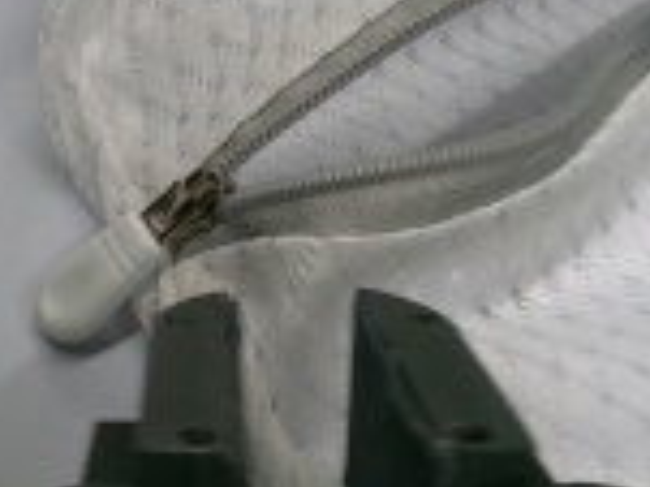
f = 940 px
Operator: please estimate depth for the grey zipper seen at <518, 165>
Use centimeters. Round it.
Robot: 13cm
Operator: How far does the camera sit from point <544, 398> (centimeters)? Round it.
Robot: 11cm
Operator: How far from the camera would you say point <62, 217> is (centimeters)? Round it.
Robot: 13cm
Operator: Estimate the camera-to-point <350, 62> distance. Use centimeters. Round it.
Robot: 13cm
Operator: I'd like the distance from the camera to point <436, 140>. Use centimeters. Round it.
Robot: 13cm
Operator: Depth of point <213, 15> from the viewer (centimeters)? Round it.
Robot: 13cm
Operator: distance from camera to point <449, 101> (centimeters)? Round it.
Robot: 13cm
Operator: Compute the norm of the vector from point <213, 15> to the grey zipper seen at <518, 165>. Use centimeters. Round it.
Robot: 4cm
